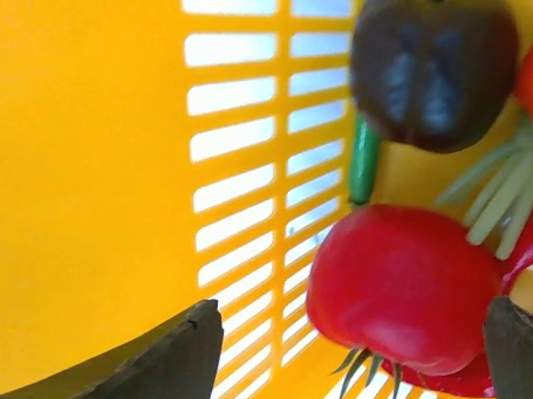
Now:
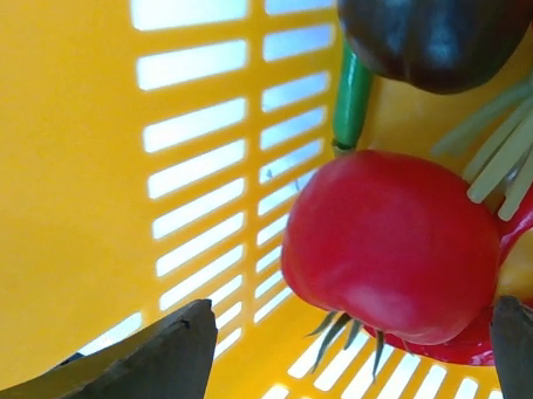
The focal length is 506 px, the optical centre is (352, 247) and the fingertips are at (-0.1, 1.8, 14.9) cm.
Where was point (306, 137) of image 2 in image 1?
[324, 195]
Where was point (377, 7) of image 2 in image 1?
[382, 86]
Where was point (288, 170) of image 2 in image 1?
[310, 225]
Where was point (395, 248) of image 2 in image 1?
[406, 287]
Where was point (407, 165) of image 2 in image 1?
[413, 216]
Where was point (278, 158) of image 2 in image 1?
[301, 214]
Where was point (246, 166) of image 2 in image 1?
[274, 222]
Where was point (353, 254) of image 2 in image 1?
[369, 294]
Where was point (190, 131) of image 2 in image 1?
[229, 193]
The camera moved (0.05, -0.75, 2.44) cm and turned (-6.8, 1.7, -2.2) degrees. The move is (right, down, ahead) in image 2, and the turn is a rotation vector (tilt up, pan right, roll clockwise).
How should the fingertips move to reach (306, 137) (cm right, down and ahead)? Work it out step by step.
Same point in image 1: (324, 195)
Lens distortion: small
Without the rotation = (324, 195) rotated by (6.8, -1.7, 2.2) degrees = (311, 132)
Shift in x = 311 - 306 = 5 px, too small to triangulate
Depth: about 21.0 cm
Right of the camera = (x - centre x) * depth / focal length = (306 - 352) * 21.0 / 506 = -1.9 cm
Down from the camera = (y - centre y) * depth / focal length = (137 - 247) * 21.0 / 506 = -4.6 cm
From the fingertips = (right, down, depth) - fingertips = (-1.9, -4.6, 21.0) - (-0.1, 1.8, 14.9) = (-1.8, -6.4, 6.1) cm
If I closed now, would that point be between the fingertips? no
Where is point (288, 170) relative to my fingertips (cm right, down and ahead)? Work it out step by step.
Same point in image 1: (310, 225)
Lens distortion: small
Without the rotation = (310, 225) rotated by (6.8, -1.7, 2.2) degrees = (296, 162)
Shift in x = 296 - 288 = 8 px, too small to triangulate
Depth: about 20.8 cm
Right of the camera = (x - centre x) * depth / focal length = (288 - 352) * 20.8 / 506 = -2.6 cm
Down from the camera = (y - centre y) * depth / focal length = (170 - 247) * 20.8 / 506 = -3.2 cm
From the fingertips = (right, down, depth) - fingertips = (-2.6, -3.2, 20.8) - (-0.1, 1.8, 14.9) = (-2.5, -5.0, 5.9) cm
If I closed now, would that point be between the fingertips? no
